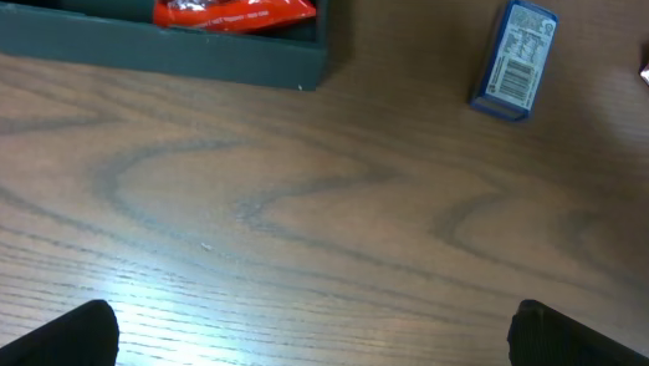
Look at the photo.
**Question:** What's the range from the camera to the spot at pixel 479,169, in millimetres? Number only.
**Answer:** 297

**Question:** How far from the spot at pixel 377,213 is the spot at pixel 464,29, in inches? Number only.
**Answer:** 6.0

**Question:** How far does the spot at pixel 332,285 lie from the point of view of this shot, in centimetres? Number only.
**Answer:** 27.8

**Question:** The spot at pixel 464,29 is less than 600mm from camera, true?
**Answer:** Yes.

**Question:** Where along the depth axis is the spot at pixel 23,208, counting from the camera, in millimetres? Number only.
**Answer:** 253

